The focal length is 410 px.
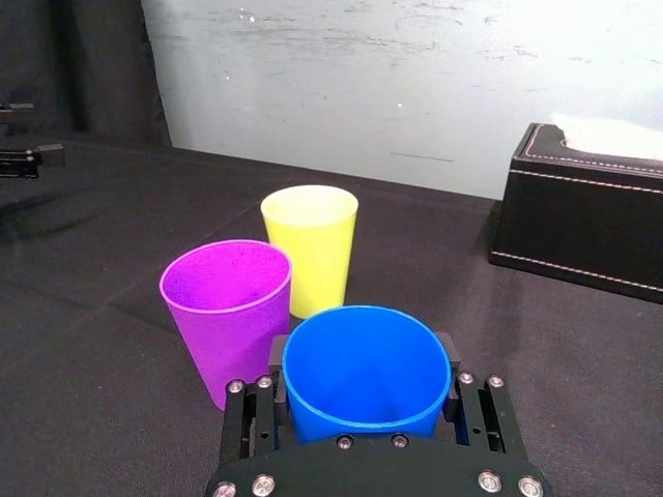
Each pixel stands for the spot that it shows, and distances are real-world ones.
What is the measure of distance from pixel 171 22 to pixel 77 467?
0.951m

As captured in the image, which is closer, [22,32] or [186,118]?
[22,32]

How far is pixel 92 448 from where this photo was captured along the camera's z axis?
0.207 meters

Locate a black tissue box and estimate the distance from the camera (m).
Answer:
[580, 217], 0.300 m

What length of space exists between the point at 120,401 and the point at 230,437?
0.126 meters

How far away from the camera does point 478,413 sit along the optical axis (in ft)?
0.487

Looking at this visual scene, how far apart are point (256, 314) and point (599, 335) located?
0.236 m

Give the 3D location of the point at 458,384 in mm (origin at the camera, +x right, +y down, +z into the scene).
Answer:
(49, 51, 161)

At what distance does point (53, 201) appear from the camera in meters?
0.481

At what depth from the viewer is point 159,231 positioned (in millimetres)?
413

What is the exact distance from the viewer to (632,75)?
55.7 cm

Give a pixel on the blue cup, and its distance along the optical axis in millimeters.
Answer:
(366, 373), 192 millimeters

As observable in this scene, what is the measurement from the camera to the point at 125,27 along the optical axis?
797mm

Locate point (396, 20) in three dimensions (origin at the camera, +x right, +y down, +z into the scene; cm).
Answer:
(10.0, -38.9, 67.1)

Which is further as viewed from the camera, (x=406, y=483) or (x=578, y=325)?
(x=578, y=325)

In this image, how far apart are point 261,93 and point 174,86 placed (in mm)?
257

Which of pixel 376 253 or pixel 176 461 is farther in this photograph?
pixel 376 253

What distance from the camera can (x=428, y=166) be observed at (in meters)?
0.757

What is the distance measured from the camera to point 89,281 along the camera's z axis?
338 millimetres

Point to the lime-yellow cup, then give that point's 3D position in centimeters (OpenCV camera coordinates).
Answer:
[311,250], at (-1.5, -0.3, 25.1)

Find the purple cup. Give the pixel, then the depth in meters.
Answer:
[228, 311], 0.176 meters
